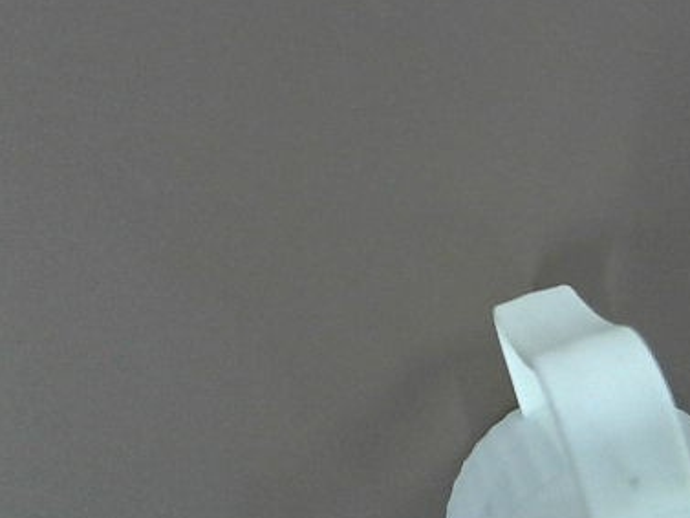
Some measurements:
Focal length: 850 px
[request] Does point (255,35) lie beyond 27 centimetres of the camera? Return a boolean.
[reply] False
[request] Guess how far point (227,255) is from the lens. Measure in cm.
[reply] 21.5 centimetres
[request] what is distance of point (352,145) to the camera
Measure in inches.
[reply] 8.3 inches
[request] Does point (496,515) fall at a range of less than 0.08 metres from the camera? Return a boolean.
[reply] False
